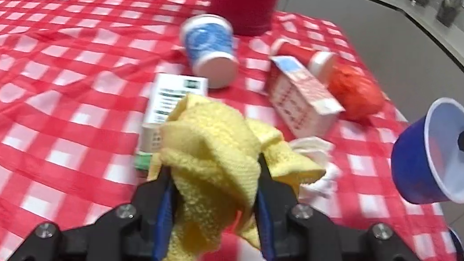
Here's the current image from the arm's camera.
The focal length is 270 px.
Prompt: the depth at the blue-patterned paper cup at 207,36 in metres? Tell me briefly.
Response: Around 0.333 m.

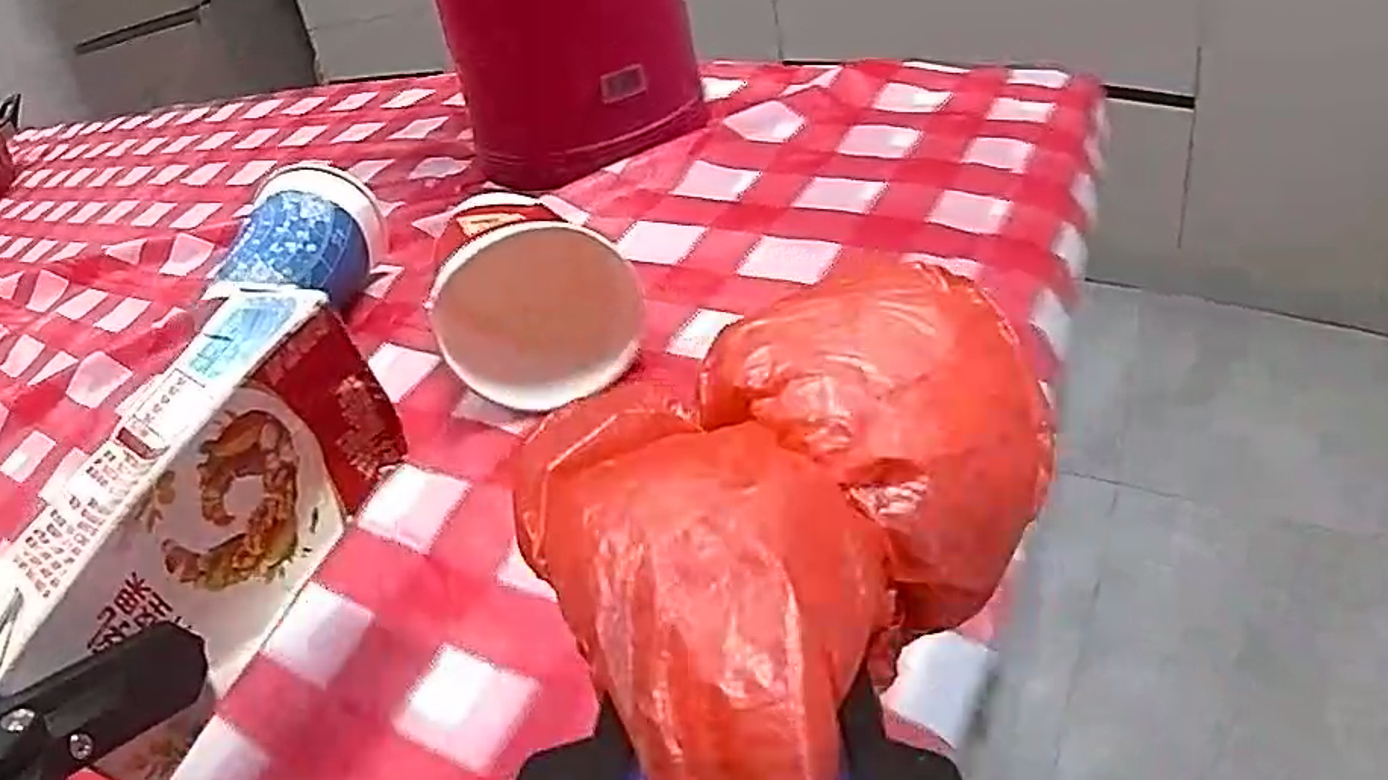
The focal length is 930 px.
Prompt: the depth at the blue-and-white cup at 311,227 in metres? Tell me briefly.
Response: Around 0.369 m.

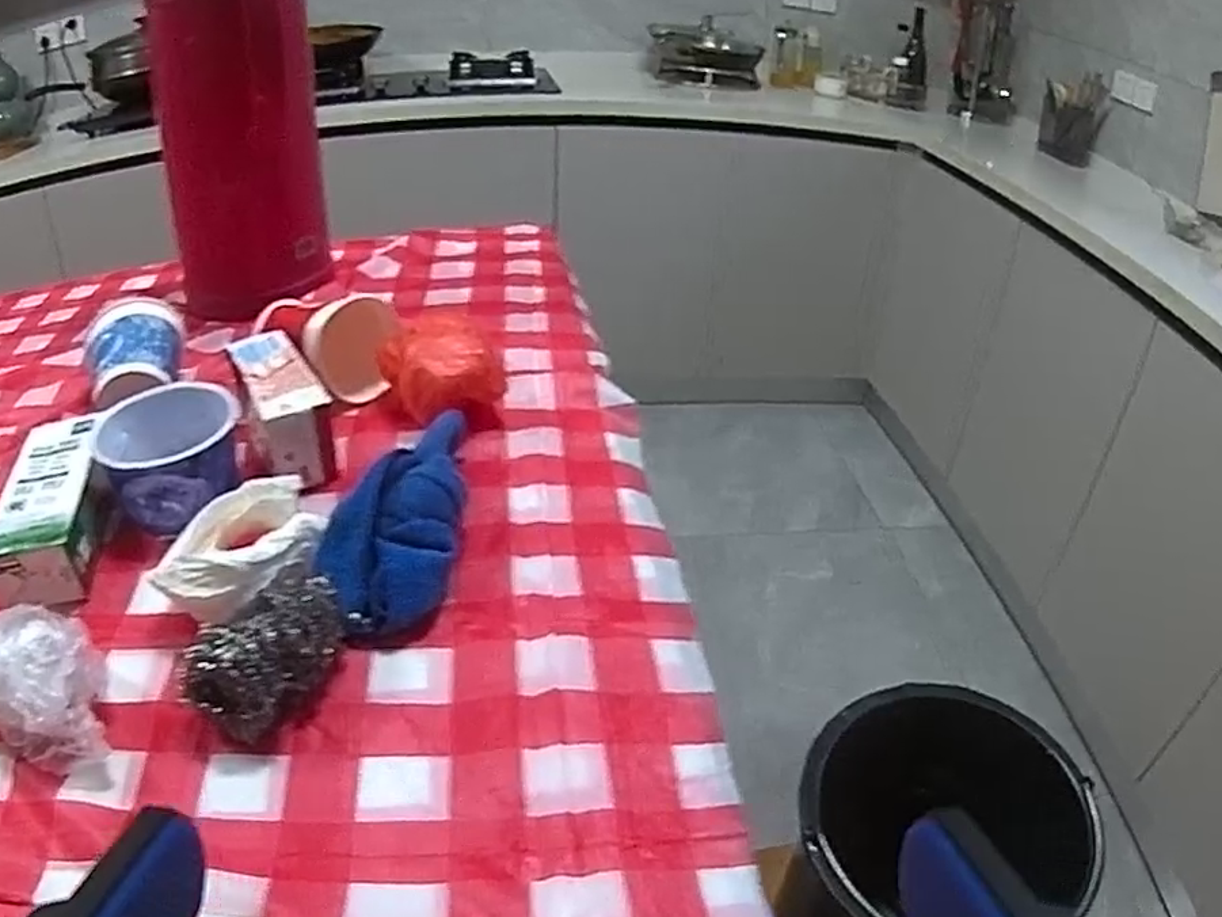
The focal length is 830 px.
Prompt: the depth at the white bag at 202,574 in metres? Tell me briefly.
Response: Around 0.335 m.

